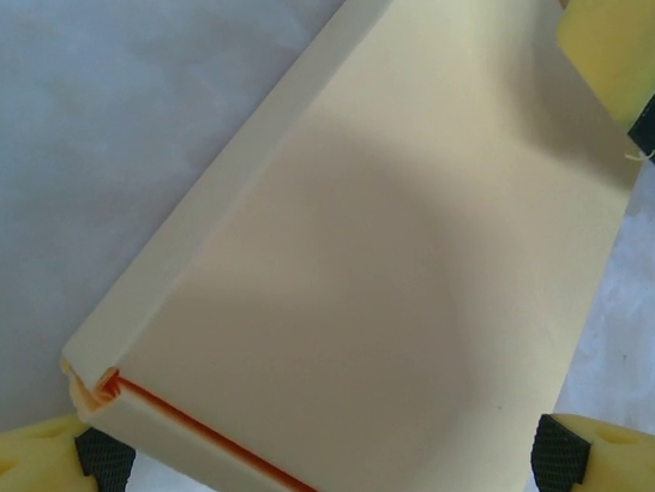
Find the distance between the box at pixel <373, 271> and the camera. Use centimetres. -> 10.0
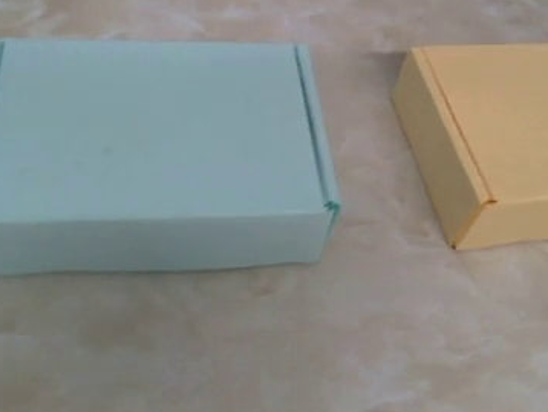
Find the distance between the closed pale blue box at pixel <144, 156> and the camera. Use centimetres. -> 25.3
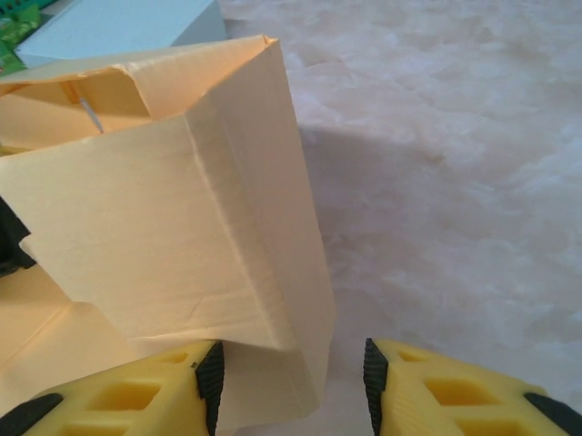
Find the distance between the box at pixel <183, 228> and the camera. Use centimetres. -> 7.3
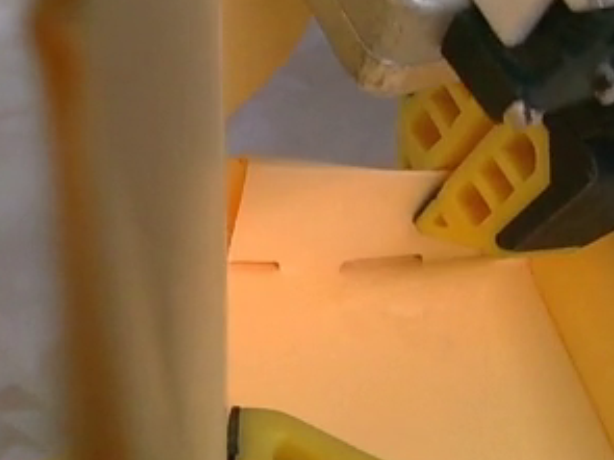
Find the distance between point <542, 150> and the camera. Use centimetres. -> 18.8
